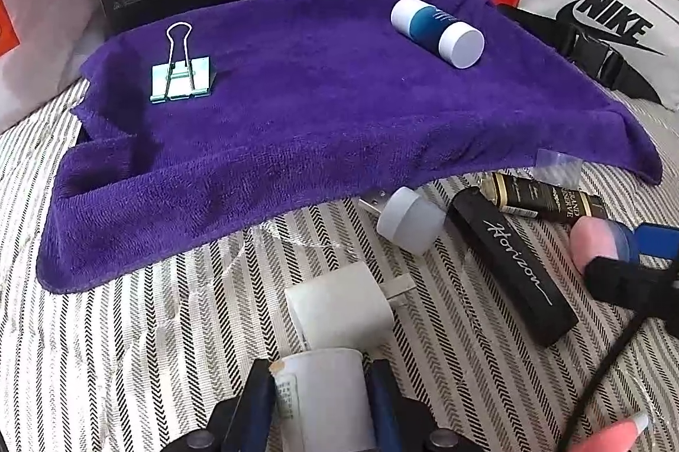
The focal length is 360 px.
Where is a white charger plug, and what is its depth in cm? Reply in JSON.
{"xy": [344, 305], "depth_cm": 11.2}
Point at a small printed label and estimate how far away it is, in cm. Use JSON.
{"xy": [287, 400], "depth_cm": 9.8}
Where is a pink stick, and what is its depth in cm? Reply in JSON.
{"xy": [604, 447], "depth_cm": 9.3}
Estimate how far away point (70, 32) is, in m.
0.208
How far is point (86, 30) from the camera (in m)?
0.226
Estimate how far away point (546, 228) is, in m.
0.158
